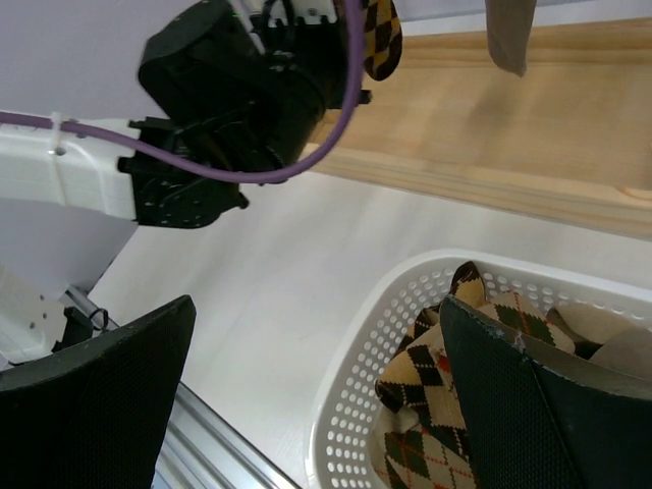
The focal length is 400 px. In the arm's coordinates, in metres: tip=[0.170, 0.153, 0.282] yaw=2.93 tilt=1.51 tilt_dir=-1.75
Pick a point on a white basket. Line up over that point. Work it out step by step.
White basket: pixel (347, 404)
Spot straight below the gripper: (446, 421)
Gap right in the image ≈ -0.080 m
Gap up in the image ≈ 0.022 m
Image right, in the arm's axes = (cos(yaw), sin(yaw)) = (cos(2.93), sin(2.93)) = (-0.978, 0.210)
Image up, in the arm's axes = (-sin(yaw), cos(yaw)) = (-0.210, -0.978)
Move = gap right × image right + gap up × image up = -0.080 × (-0.978, 0.210) + 0.022 × (-0.210, -0.978) = (0.074, -0.038) m
New position = tip + move = (0.170, 0.153) + (0.074, -0.038) = (0.244, 0.115) m
Distance to move = √(0.074² + (-0.038)²) = 0.083 m
Lined up already (within 0.02 m)? 0.083 ≥ 0.02, so no
